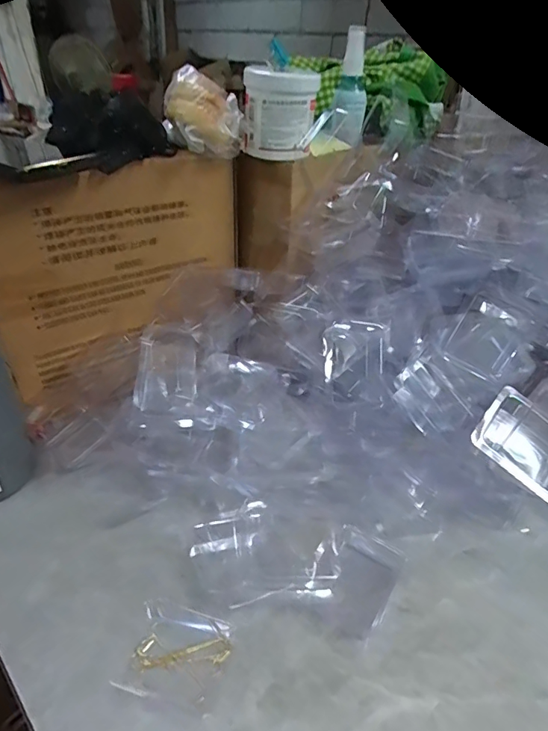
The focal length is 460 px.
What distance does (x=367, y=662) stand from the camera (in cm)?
34.1

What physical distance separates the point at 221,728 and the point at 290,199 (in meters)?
0.477

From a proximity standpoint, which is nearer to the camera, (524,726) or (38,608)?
(524,726)

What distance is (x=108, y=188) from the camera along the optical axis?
0.454m

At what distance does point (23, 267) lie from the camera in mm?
444

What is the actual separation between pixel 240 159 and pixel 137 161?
0.121 metres

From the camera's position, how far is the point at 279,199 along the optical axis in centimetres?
52.2

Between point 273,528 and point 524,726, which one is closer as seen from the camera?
point 524,726

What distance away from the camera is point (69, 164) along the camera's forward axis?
0.396 m

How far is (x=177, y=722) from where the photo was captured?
30.2 centimetres

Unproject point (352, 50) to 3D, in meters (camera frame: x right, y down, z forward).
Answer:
(0.089, -0.359, 0.525)

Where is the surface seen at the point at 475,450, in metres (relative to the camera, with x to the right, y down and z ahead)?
(0.208, 0.087, 0.473)

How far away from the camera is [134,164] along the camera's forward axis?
1.495 ft

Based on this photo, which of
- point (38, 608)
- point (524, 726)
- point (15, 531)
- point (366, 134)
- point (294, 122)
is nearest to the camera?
point (524, 726)

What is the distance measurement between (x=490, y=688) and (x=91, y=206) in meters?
0.532

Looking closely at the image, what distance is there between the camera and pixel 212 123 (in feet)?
1.530

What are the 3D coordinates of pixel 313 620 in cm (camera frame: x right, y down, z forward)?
(3.1, 20.1, 36.3)

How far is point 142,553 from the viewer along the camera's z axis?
40.3 cm

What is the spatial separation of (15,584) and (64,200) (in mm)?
337

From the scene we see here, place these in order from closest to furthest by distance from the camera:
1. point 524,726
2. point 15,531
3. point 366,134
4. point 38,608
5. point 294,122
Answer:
1. point 524,726
2. point 38,608
3. point 15,531
4. point 294,122
5. point 366,134

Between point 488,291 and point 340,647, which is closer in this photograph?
point 340,647

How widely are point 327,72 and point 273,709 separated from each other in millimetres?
678

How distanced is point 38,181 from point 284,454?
334 mm
